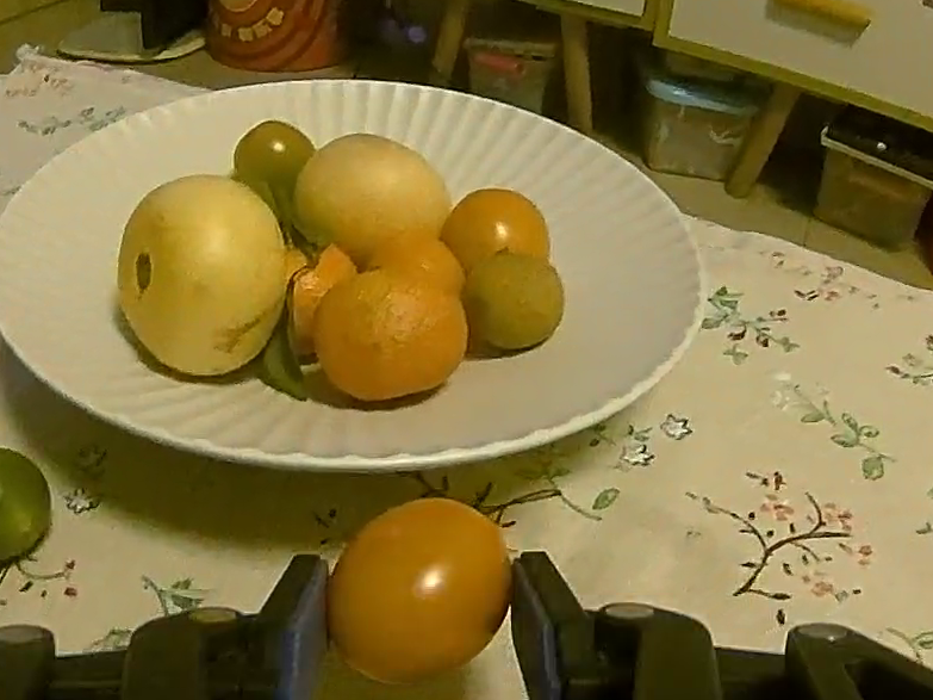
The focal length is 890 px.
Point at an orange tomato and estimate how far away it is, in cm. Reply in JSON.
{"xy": [422, 587], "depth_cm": 13.5}
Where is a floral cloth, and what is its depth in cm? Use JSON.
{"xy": [878, 458], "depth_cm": 24.8}
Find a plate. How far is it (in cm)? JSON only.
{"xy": [620, 237], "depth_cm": 28.2}
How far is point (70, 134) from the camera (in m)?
0.390
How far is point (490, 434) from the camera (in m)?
0.194
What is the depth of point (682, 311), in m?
0.236
